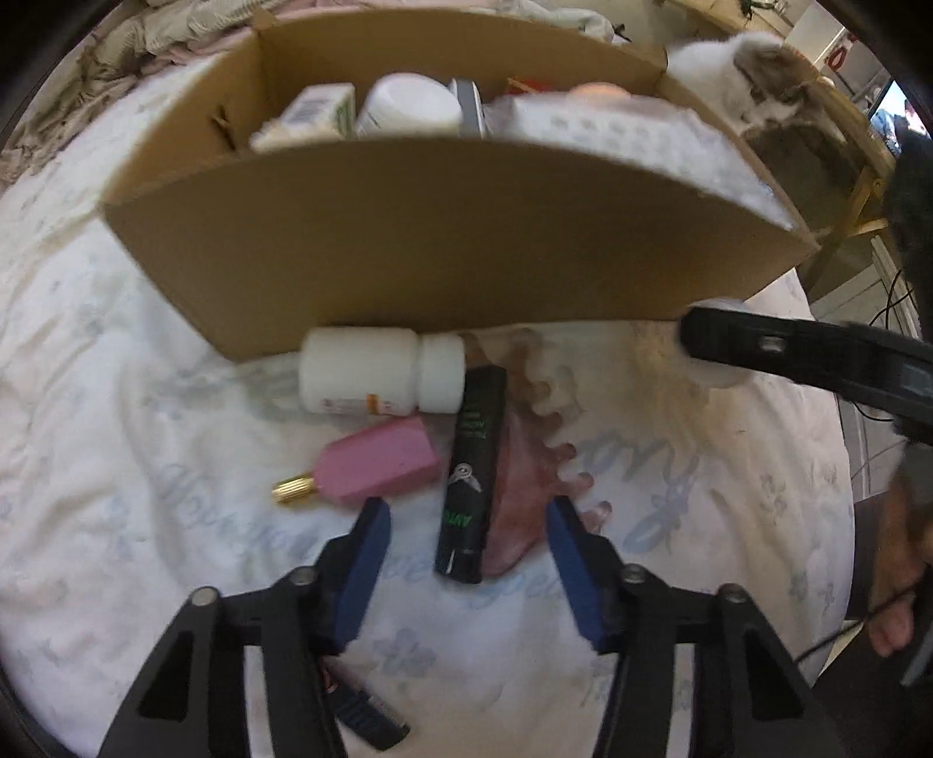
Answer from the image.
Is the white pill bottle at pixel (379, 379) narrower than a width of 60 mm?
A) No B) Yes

B) Yes

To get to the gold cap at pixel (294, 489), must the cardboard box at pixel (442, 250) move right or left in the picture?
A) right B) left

B) left

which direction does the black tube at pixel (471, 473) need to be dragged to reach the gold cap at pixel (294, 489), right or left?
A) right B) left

B) left

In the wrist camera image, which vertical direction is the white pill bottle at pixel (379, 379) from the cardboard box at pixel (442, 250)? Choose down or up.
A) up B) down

B) down

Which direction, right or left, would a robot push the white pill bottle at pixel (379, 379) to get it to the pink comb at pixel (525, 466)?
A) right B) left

A) right

